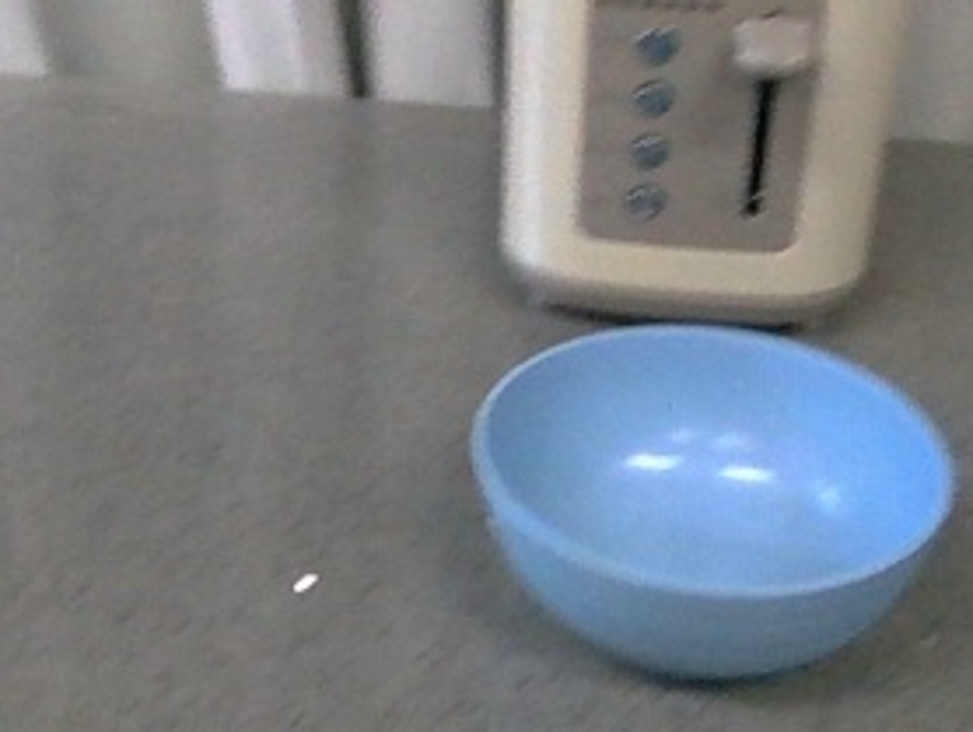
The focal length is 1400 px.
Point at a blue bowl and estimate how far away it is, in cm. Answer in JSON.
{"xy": [719, 502], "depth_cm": 45.9}
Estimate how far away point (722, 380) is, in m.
0.47
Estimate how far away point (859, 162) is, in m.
0.54
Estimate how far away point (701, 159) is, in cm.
53.4
